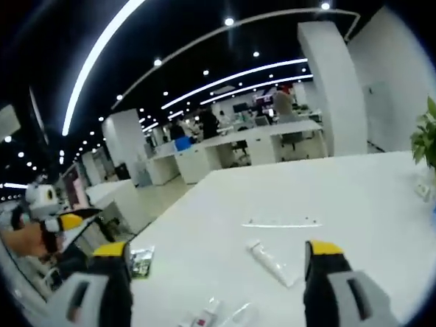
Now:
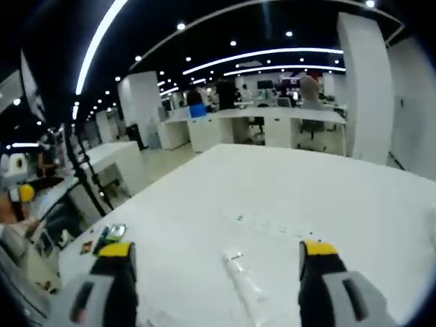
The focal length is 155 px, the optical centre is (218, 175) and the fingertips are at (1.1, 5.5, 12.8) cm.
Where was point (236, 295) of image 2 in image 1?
[265, 270]
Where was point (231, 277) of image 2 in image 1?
[257, 259]
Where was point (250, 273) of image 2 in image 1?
[270, 252]
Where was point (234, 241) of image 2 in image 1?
[251, 236]
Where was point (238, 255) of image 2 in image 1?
[258, 242]
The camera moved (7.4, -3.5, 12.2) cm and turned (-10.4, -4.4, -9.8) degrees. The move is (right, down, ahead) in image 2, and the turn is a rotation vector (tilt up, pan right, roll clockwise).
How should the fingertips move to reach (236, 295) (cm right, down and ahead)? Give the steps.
Match in image 1: (265, 270)
Lens distortion: too large to triangulate
Estimated depth ~ 22.7 cm
Right of the camera ~ 3.3 cm
Down from the camera ~ 22.9 cm
From the fingertips = (right, down, depth) - fingertips = (3.3, 22.9, 22.7) - (1.1, 5.5, 12.8) = (2.2, 17.4, 9.9) cm
If I closed now, would that point be between the fingertips? no
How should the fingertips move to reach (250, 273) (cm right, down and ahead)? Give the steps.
Match in image 1: (270, 252)
Lens distortion: significant, but it mostly cancels in the depth
Corrected for the turn = (270, 252) rotated by (10.4, 4.4, 9.8) degrees = (268, 229)
Disparity in y = 229 - 273 = -44 px
Pixels from centre = 229 - 175 = 54 px
Depth = (focal length * move down - pixels from centre * move ahead) / disparity = (155 * (-3.5) - 54 * 12.2) / (-44) = (-542.5 - 658.8) / (-44) = -1201.3 / (-44) = 27.3 cm
Right of the camera ~ 6.8 cm
Down from the camera ~ 20.7 cm
From the fingertips = (right, down, depth) - fingertips = (6.8, 20.7, 27.3) - (1.1, 5.5, 12.8) = (5.7, 15.2, 14.5) cm
If I closed now, would that point be between the fingertips? no
